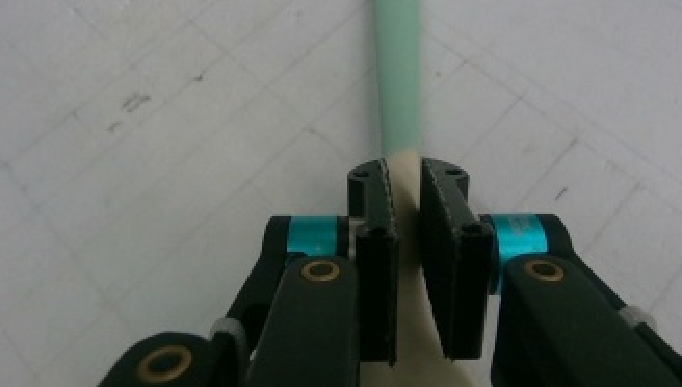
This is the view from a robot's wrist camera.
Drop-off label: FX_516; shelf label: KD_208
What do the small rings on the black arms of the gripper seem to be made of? They seem to be made of a brass-coloured metal.
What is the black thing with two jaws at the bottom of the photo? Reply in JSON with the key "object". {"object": "robot gripper"}
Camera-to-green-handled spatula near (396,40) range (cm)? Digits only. 13.9
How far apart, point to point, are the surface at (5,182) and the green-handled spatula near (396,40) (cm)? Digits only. 12.4
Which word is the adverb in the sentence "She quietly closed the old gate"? Quietly
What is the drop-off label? The drop-off label is FX_516.
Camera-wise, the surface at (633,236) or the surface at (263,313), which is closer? surface at (263,313)
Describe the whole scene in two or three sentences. A black two-fingered gripper with bright blue-green parts is closed around a long, thin object over a pale surface. The object is light green at the far end and cream-coloured nearer the camera. The surface is marked with faint lines and a few dark scuffs.
